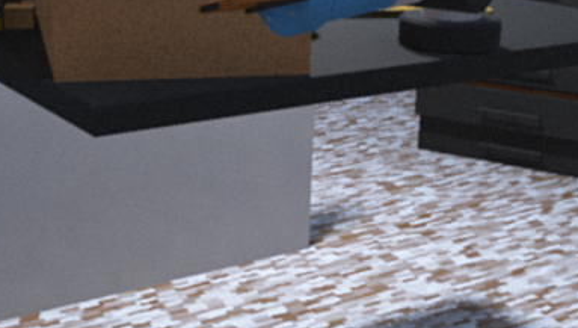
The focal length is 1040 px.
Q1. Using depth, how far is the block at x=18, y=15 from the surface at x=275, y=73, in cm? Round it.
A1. 39

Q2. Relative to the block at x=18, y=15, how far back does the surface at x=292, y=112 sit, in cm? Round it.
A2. 82

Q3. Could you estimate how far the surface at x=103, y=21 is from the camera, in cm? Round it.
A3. 100

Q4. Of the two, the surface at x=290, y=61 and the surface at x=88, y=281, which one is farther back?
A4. surface at x=88, y=281

